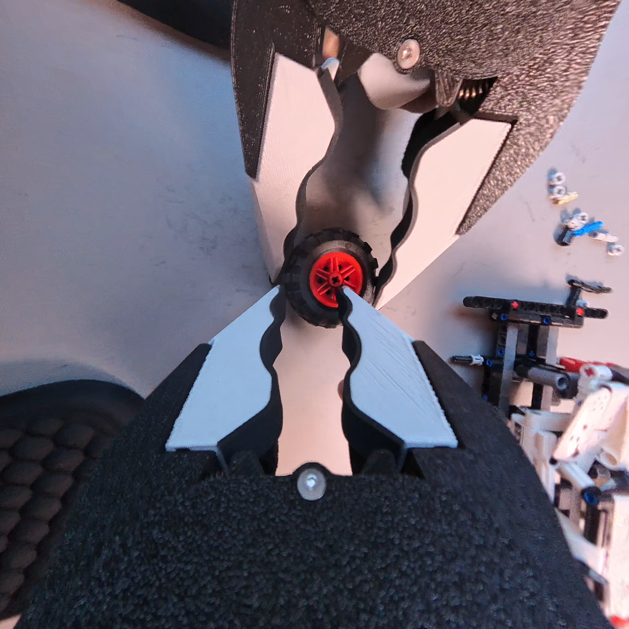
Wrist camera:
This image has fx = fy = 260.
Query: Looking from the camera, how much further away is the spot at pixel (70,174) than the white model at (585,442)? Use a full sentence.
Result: With the white model at (585,442) set to zero depth, the spot at pixel (70,174) sits at 21 millimetres.
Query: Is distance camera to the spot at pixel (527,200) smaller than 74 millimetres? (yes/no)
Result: No
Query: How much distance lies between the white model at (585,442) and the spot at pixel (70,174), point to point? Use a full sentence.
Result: Taking depth into account, the white model at (585,442) and the spot at pixel (70,174) are 296 millimetres apart.
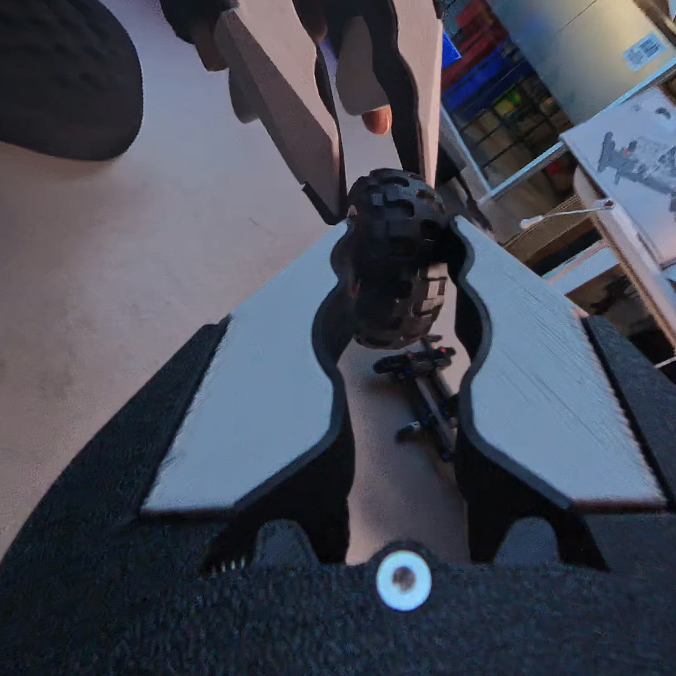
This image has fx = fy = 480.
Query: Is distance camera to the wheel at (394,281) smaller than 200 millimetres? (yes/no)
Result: Yes
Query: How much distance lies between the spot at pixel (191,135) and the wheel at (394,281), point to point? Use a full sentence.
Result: Taking depth into account, the spot at pixel (191,135) and the wheel at (394,281) are 224 millimetres apart.
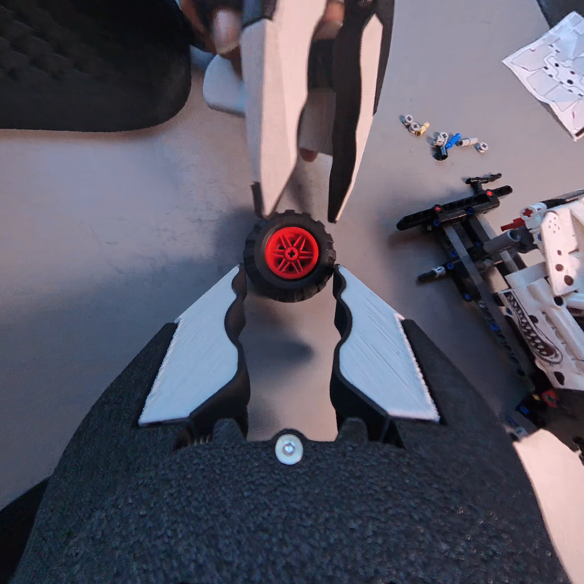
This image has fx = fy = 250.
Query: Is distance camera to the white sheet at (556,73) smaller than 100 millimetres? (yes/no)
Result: No
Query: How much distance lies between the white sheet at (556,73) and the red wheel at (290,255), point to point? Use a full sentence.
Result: Taking depth into account, the white sheet at (556,73) and the red wheel at (290,255) are 349 millimetres apart.
